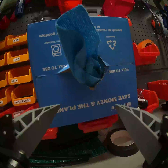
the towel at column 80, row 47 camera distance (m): 0.093
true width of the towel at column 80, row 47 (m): 0.045
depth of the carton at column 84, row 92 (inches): 5.5
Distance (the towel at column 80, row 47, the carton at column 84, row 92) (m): 0.073
